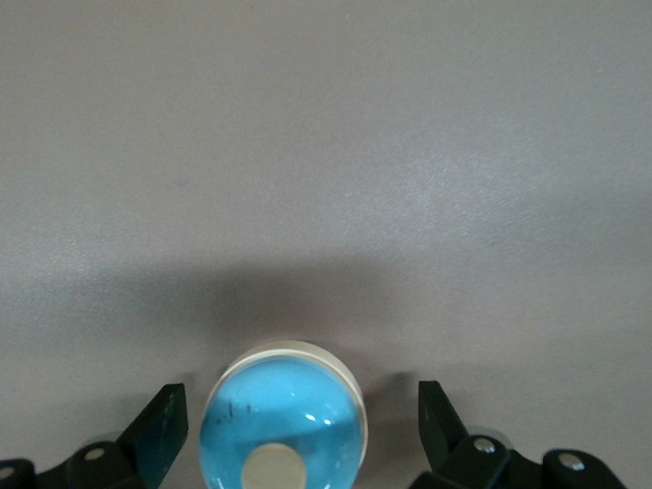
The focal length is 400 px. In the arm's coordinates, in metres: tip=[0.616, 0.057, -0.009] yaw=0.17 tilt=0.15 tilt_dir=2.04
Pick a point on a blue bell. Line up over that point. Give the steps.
Blue bell: pixel (282, 422)
Spot straight below the gripper: (302, 389)
Error right in the picture ≈ -0.003 m
Error up in the picture ≈ 0.002 m
Picture right, in the arm's axes = (cos(yaw), sin(yaw)) = (cos(0.17), sin(0.17)) = (0.986, 0.169)
Picture up, in the arm's axes = (-sin(yaw), cos(yaw)) = (-0.169, 0.986)
Move = error right × picture right + error up × picture up = -0.003 × (0.986, 0.169) + 0.002 × (-0.169, 0.986) = (-0.003, 0.001) m
Target = tip + move = (0.616, 0.057) + (-0.003, 0.001) = (0.613, 0.058) m
Length of the move = √((-0.003)² + 0.001²) = 0.003 m
Lined up to begin with (within 0.02 m)? 0.003 < 0.02, so yes
